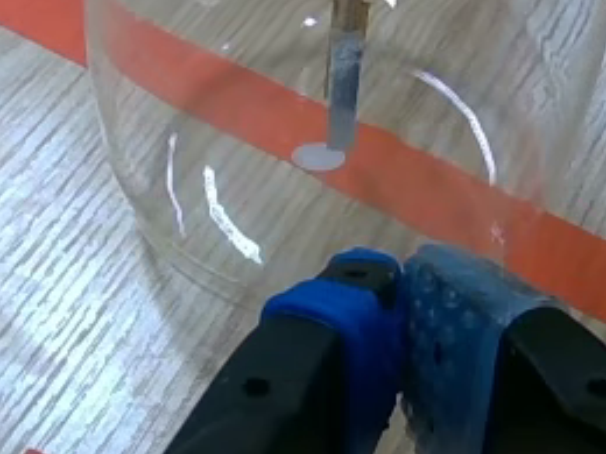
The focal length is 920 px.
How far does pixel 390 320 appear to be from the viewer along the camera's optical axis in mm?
117

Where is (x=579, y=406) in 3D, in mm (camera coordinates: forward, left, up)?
(86, -26, -17)

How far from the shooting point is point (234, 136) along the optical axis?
0.689 feet

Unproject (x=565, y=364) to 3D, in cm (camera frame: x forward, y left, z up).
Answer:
(9.3, -2.7, -1.4)

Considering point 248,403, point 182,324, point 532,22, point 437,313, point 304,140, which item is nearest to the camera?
point 248,403

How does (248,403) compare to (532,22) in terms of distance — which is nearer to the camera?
(248,403)

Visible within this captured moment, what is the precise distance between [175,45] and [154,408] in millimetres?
92

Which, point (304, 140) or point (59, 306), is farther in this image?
point (304, 140)

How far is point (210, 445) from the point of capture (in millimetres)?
81

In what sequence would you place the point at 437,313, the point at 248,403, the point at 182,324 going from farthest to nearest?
the point at 182,324 → the point at 437,313 → the point at 248,403

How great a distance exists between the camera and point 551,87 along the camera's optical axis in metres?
0.225

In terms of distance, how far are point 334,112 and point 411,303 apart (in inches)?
3.94

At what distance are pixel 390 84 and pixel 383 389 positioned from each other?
4.65 inches

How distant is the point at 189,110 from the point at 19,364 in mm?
70

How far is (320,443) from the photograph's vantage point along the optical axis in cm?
9.7

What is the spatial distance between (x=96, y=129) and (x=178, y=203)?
2.8 centimetres

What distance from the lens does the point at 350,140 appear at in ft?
0.692

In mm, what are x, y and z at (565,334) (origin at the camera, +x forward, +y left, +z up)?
(99, -29, -12)

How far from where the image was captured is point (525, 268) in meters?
0.196

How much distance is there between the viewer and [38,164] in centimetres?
20.5

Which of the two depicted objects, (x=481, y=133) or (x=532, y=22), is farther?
(x=532, y=22)

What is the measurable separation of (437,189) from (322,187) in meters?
0.026

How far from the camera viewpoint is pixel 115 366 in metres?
0.181
